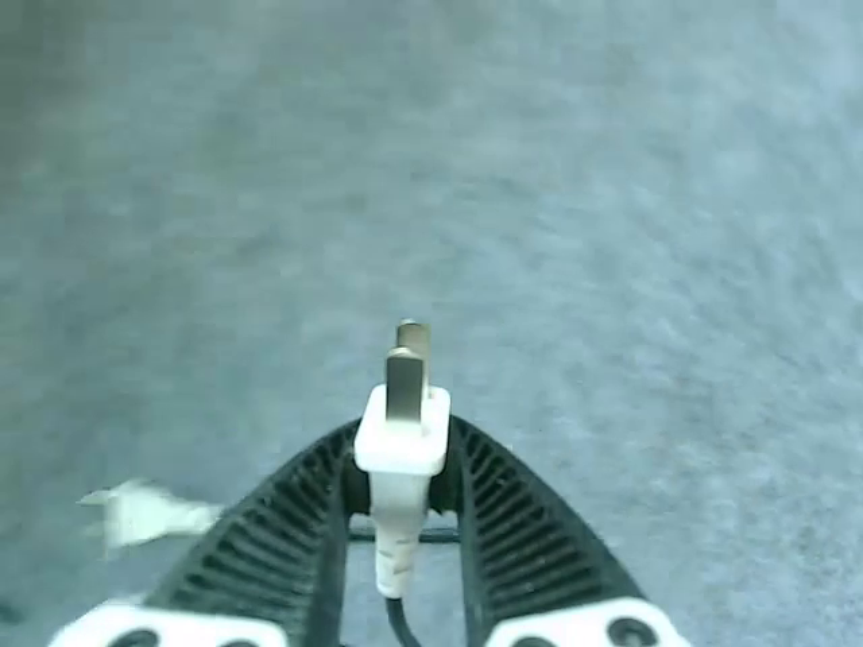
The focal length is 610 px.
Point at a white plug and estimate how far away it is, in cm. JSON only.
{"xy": [399, 444], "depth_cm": 11.3}
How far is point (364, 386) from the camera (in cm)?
23.1
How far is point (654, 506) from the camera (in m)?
0.224
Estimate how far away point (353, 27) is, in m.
0.215
